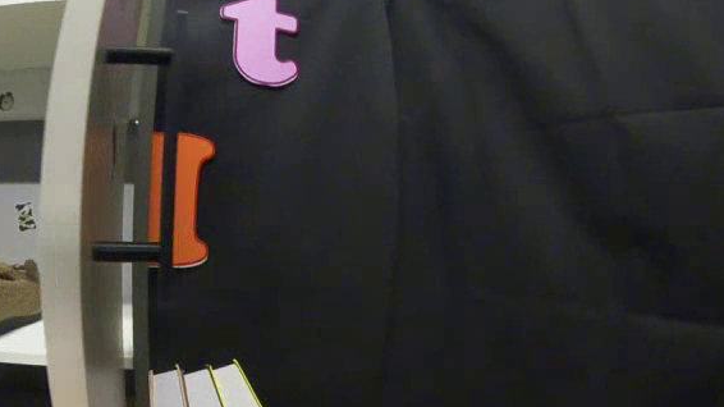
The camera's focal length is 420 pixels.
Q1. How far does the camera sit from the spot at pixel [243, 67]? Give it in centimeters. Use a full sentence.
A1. In camera coordinates, the spot at pixel [243, 67] has a depth of 86 centimeters.

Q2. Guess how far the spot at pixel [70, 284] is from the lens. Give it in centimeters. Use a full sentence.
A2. Along the camera's viewing axis, the spot at pixel [70, 284] is 11 centimeters out.

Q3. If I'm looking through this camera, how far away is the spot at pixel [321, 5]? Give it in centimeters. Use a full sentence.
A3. From the lens, the spot at pixel [321, 5] is about 99 centimeters away.

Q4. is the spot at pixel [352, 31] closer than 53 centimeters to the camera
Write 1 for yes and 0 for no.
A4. 0

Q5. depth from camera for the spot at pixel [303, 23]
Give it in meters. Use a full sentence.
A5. The distance between the lens and the spot at pixel [303, 23] is 0.96 meters.

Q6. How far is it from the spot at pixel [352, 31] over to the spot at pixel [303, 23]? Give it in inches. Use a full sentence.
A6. The actual distance between the spot at pixel [352, 31] and the spot at pixel [303, 23] is close to 5 inches.

